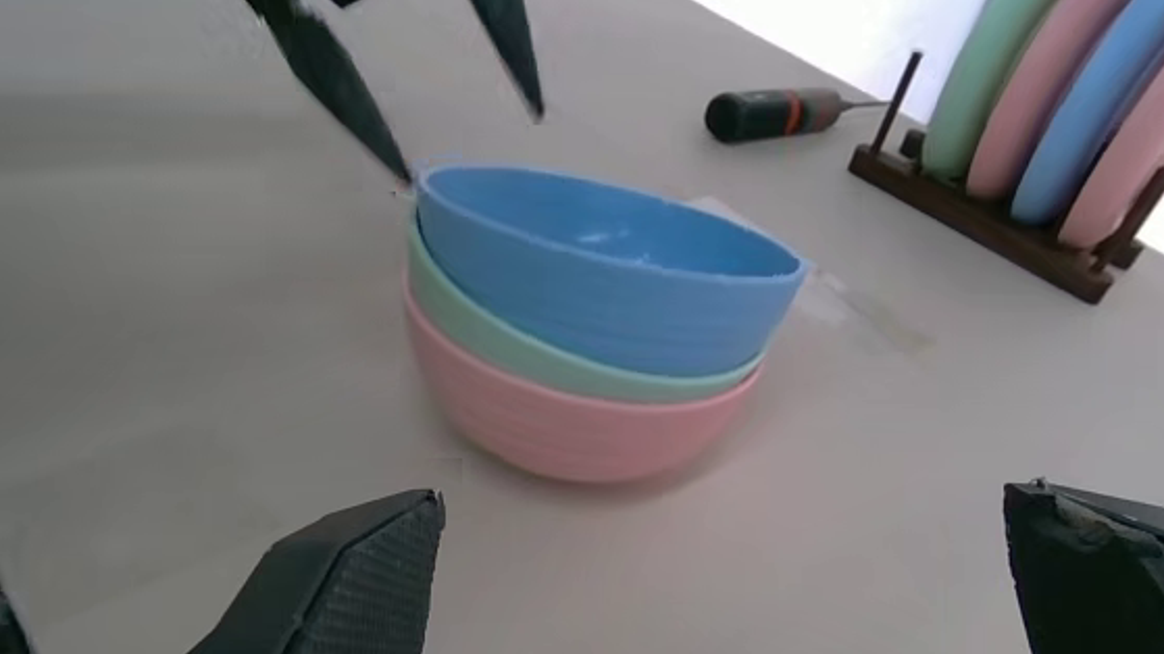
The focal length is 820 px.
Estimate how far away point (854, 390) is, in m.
0.40
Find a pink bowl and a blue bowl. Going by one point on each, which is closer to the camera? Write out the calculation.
Pink bowl: at (552, 434), depth ≈ 26.2 cm
Blue bowl: at (646, 284), depth ≈ 23.0 cm
Compare the depths: 23.0 < 26.2
Answer: blue bowl
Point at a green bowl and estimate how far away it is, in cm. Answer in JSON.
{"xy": [492, 340], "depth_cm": 24.7}
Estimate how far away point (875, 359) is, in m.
0.43
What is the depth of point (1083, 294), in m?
0.57
